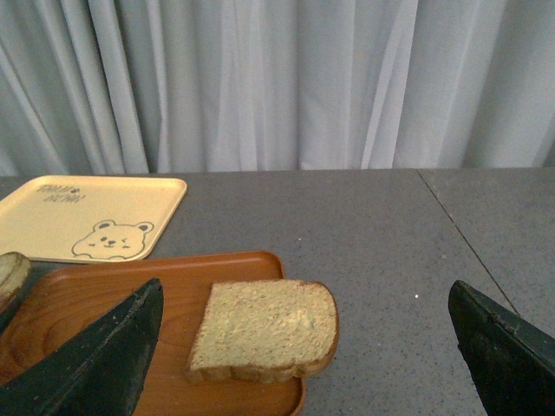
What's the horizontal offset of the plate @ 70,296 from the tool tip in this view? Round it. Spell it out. Left twenty-six centimetres.
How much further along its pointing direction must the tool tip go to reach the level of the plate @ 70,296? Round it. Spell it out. Twenty-three centimetres.
